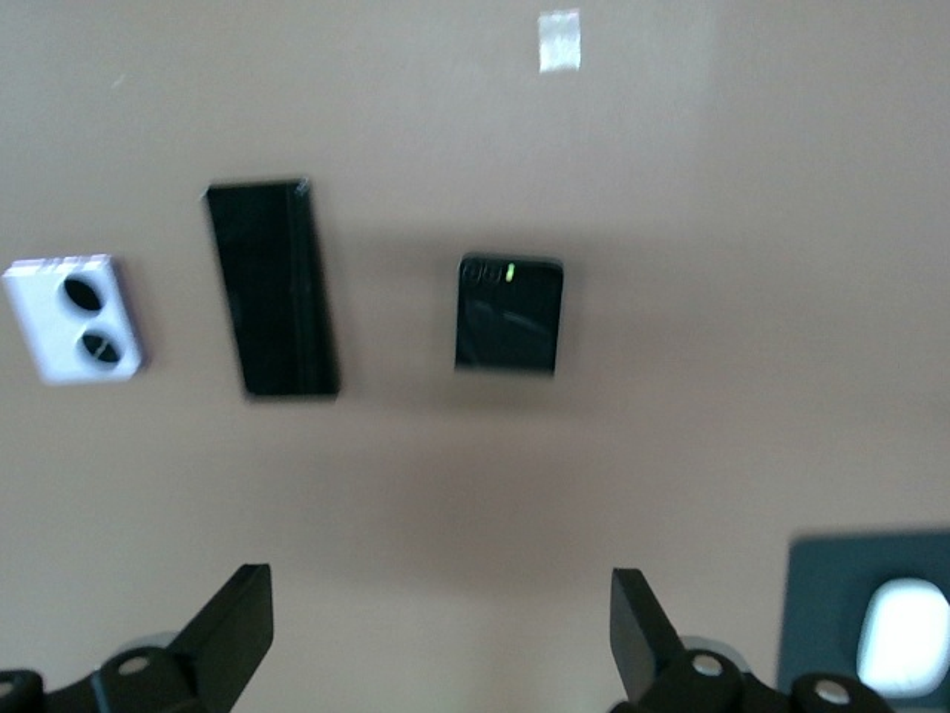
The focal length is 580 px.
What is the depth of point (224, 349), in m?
0.428
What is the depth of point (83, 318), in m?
0.411
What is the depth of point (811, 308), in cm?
39.5
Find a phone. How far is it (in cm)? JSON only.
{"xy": [509, 296], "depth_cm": 39.1}
